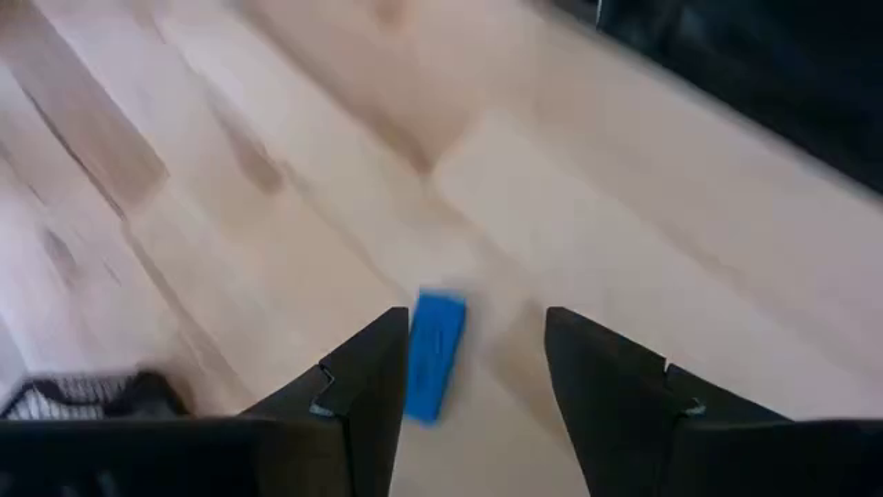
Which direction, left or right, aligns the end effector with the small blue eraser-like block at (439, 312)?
left
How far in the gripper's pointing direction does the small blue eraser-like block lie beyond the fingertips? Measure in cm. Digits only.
6.3
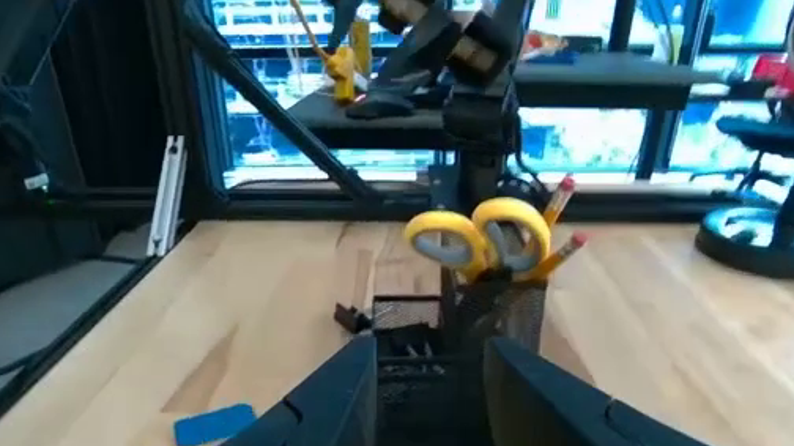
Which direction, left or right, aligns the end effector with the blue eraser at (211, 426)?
left
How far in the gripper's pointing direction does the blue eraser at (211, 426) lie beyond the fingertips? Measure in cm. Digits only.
17.2
